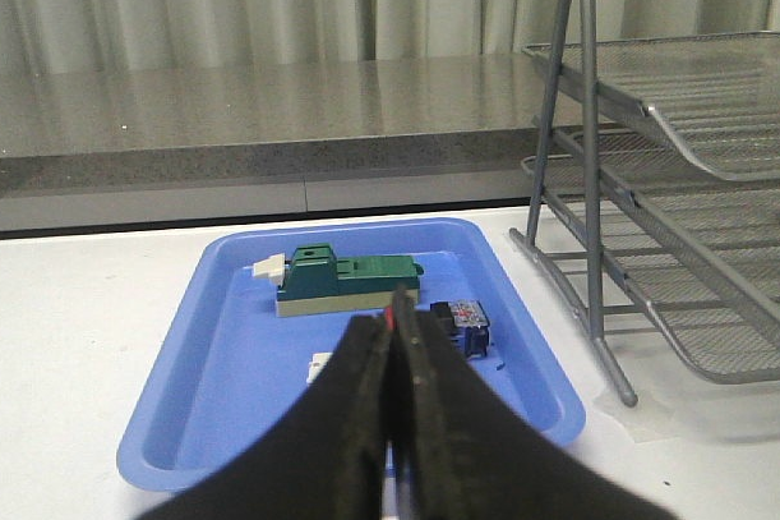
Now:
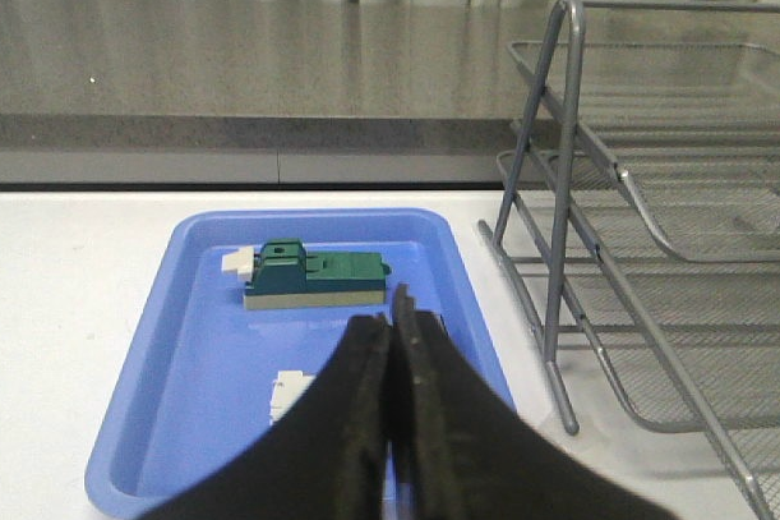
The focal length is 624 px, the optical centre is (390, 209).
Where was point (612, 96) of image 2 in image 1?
[632, 86]
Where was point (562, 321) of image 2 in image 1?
[606, 301]
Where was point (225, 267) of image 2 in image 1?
[256, 273]
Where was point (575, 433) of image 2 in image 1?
[633, 405]
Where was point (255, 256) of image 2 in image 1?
[286, 262]
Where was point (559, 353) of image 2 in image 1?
[608, 336]
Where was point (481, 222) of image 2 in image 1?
[513, 230]
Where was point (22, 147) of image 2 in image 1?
[57, 189]
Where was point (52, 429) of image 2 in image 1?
[85, 431]
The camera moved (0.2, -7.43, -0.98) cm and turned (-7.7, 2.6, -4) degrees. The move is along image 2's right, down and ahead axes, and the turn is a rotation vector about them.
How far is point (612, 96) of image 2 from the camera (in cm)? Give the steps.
Match in image 1: (632, 86)
Lens distortion: small
Corrected for the turn = (632, 86) rotated by (7.7, -2.6, 4) degrees = (619, 16)
Disparity in y = 16 - 96 = -80 px
Pixels from centre = 16 - 209 = -193 px
Depth = (focal length × move down - pixels from centre × move ahead) / disparity = (624 × (-7.43) - (-193) × (-0.98)) / (-80) = (-4636.32 - 189.14) / (-80) = -4825.46 / (-80) = 60.3 cm
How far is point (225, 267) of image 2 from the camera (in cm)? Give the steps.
Match in image 1: (256, 273)
Lens distortion: small
Corrected for the turn = (256, 273) rotated by (7.7, -2.6, 4) degrees = (225, 179)
Disparity in y = 179 - 267 = -88 px
Pixels from centre = 179 - 209 = -30 px
Depth = (focal length × move down - pixels from centre × move ahead) / disparity = (624 × (-7.43) - (-30) × (-0.98)) / (-88) = (-4636.32 - 29.4) / (-88) = -4665.72 / (-88) = 53.0 cm
